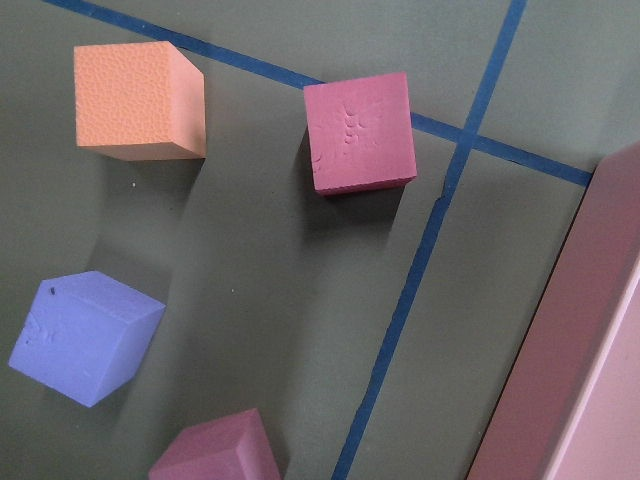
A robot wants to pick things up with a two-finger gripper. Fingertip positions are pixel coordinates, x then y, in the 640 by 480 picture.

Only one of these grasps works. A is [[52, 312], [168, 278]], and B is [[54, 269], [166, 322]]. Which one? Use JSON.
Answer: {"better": "B", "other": "finger_hits_object"}

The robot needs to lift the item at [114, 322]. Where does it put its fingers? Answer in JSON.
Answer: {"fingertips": [[97, 267], [120, 397]]}

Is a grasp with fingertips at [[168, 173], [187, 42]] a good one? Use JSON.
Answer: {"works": true}

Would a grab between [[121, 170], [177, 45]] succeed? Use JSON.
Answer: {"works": true}

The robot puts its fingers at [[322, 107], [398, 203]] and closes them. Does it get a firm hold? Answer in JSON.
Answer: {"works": false, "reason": "finger_hits_object"}

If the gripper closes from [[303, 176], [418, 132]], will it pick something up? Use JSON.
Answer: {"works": true}

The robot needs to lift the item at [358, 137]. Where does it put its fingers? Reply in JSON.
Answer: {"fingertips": [[297, 149], [423, 133]]}

